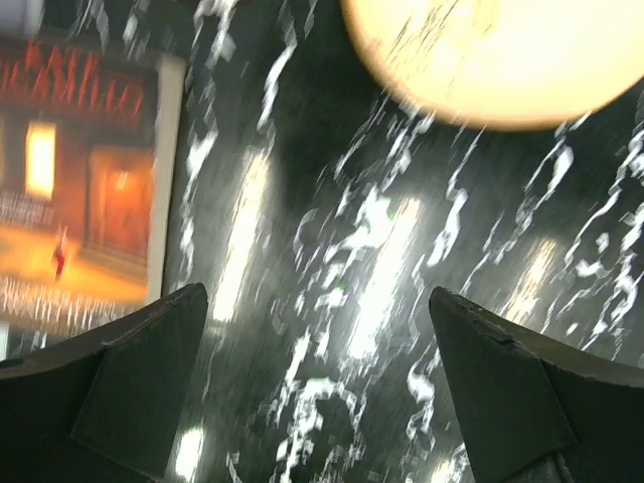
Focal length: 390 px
Operator: Would you need to slide right to line up with the tan plate @ x=501, y=64?
A: No
B: Yes
Robot: B
